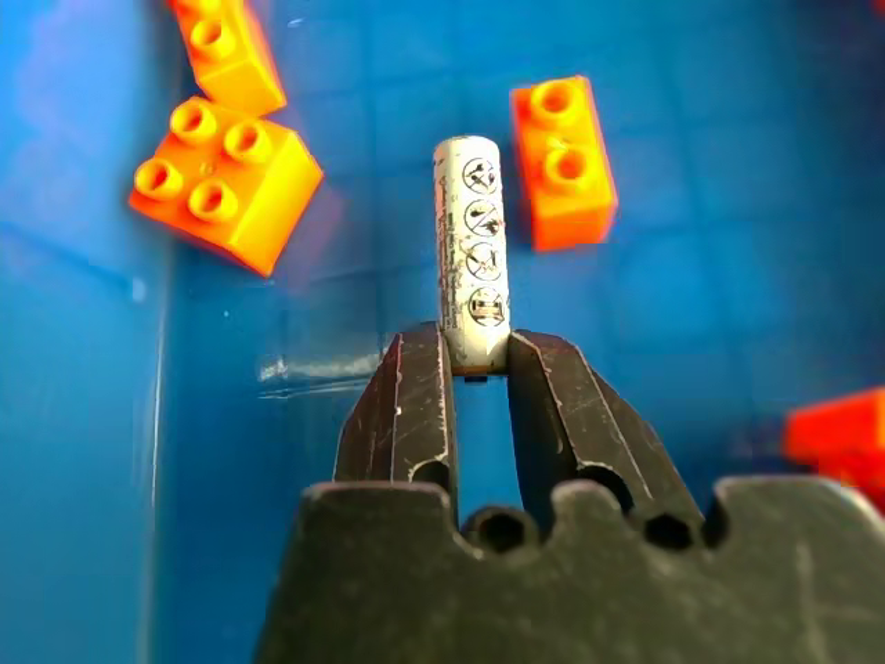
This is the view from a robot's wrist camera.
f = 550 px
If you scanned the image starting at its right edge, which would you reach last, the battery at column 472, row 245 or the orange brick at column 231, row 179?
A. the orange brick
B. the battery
A
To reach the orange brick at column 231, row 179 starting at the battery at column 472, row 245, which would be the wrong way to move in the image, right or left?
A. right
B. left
A
